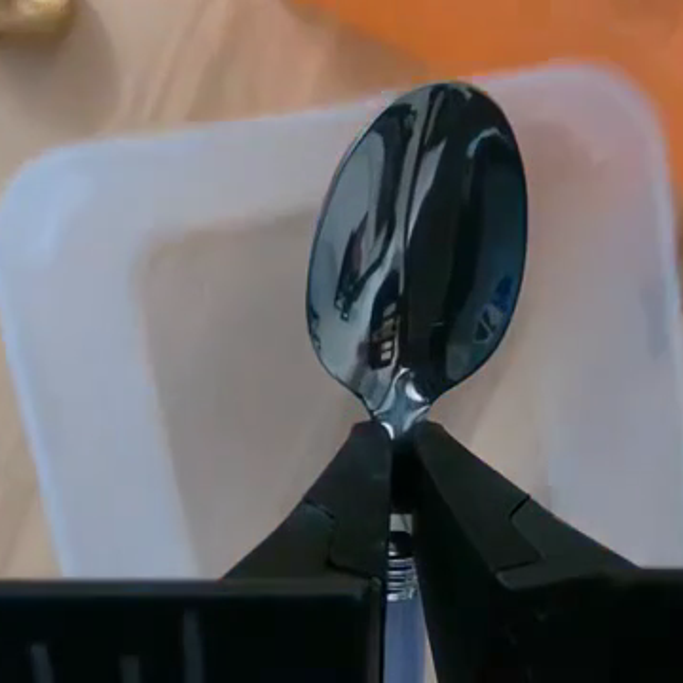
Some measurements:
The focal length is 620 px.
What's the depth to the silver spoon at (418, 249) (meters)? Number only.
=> 0.098
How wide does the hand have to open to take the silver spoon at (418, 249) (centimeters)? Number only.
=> 3.5
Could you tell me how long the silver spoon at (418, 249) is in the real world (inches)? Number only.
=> 2.2
